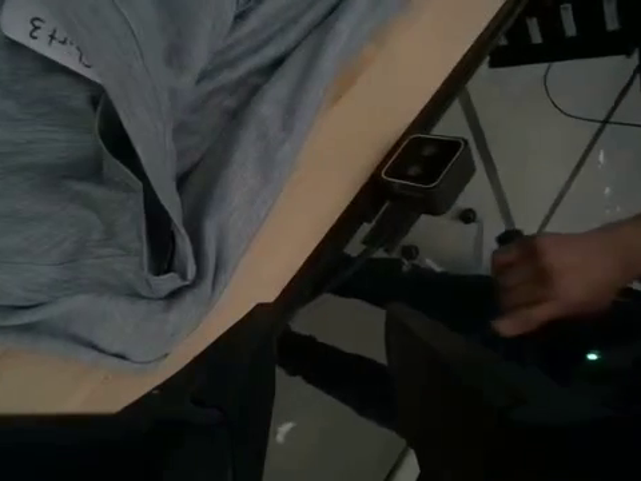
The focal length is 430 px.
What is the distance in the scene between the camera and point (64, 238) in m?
0.191

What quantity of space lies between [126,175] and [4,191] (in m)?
0.049

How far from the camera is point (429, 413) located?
0.078 m

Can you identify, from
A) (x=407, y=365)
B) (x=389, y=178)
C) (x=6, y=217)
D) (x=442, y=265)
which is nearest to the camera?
(x=407, y=365)

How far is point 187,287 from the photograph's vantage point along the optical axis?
0.768 ft

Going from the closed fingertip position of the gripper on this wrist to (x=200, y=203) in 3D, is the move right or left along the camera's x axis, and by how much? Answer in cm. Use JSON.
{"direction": "left", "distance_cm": 6.7}

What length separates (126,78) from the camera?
183 mm

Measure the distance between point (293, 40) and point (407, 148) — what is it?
110mm

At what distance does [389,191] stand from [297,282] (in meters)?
0.089

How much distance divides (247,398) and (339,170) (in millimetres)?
229

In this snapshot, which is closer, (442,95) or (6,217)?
(6,217)

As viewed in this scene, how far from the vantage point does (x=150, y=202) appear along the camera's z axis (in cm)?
21.1

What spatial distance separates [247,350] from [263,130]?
0.189m

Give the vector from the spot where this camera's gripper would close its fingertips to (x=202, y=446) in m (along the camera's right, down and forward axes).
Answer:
(-0.018, 0.005, -0.058)

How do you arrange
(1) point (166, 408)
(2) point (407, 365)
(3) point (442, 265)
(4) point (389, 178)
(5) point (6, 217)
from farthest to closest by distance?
(3) point (442, 265)
(4) point (389, 178)
(5) point (6, 217)
(2) point (407, 365)
(1) point (166, 408)

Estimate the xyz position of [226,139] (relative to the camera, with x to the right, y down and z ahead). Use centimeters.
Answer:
(-5.1, -5.4, 23.1)

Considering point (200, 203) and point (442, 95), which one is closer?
point (200, 203)

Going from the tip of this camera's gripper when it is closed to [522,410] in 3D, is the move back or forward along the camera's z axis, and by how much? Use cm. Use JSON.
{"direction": "back", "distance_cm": 5.4}

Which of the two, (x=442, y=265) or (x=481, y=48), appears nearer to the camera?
(x=481, y=48)

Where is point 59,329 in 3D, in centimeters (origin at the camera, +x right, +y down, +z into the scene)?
(-12.5, 4.2, 19.7)

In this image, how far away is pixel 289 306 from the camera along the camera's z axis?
0.278 meters

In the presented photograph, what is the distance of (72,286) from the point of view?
19.7 centimetres

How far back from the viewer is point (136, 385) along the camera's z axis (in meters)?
0.229

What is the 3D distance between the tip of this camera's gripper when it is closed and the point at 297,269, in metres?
0.176

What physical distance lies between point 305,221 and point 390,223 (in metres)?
0.061

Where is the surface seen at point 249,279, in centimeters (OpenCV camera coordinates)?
(-4.4, 2.4, 26.1)

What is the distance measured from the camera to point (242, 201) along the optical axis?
24.6 centimetres
